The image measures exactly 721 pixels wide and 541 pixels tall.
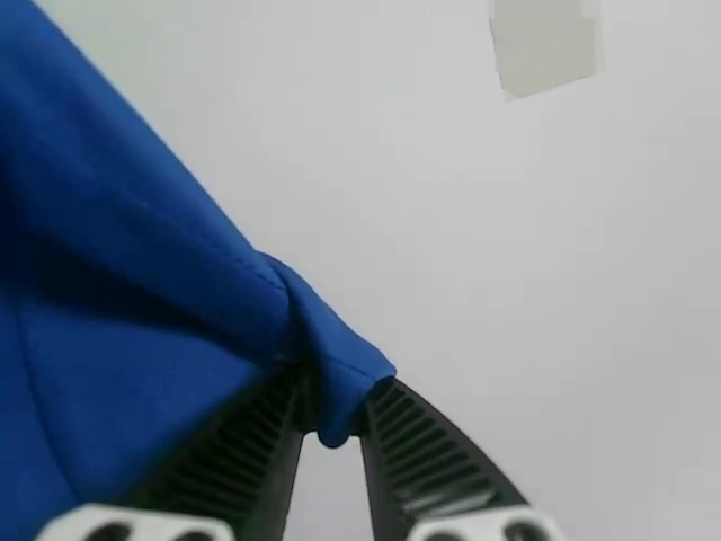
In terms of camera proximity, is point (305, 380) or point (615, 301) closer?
point (305, 380)

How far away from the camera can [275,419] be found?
4.12 inches

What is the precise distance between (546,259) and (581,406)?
10.9 cm

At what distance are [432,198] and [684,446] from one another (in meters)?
0.26

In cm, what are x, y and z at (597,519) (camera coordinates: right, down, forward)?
(18.0, 18.8, 38.3)

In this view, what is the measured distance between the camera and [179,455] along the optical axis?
0.288ft

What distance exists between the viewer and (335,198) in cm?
31.8

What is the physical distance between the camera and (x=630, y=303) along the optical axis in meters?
0.35

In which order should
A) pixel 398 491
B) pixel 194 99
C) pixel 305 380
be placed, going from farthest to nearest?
1. pixel 194 99
2. pixel 305 380
3. pixel 398 491

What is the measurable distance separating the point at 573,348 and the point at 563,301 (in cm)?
3.5

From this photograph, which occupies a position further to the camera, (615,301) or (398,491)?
(615,301)

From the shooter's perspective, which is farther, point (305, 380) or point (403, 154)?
point (403, 154)

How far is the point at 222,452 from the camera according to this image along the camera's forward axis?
9.1cm

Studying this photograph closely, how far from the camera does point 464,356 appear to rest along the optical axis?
34.8cm

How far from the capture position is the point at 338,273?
0.33m

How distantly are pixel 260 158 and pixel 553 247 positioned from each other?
199mm

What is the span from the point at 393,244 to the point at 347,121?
8.2 cm

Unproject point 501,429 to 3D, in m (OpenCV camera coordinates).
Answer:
(0.103, 0.115, 0.364)

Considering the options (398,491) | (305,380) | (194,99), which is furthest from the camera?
(194,99)

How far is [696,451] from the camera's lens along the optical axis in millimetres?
371

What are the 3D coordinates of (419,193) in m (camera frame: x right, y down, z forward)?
(0.041, -0.048, 0.330)

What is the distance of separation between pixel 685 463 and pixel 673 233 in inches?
6.68

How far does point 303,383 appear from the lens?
118 millimetres
